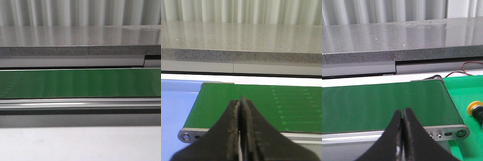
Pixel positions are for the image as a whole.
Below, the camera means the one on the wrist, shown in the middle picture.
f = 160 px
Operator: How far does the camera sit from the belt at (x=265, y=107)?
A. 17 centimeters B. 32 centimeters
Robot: B. 32 centimeters
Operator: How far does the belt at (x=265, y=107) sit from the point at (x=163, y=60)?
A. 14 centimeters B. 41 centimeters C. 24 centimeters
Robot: B. 41 centimeters
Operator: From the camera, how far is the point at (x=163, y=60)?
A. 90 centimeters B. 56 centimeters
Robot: B. 56 centimeters
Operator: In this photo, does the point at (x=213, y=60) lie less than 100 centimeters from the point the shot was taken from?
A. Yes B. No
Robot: A. Yes
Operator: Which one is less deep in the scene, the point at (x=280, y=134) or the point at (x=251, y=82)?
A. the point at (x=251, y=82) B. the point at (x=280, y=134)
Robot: B. the point at (x=280, y=134)
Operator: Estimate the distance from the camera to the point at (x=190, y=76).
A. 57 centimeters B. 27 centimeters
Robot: A. 57 centimeters
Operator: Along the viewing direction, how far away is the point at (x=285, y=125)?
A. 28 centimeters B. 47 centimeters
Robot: A. 28 centimeters
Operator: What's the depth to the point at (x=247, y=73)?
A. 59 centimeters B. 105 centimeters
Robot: A. 59 centimeters
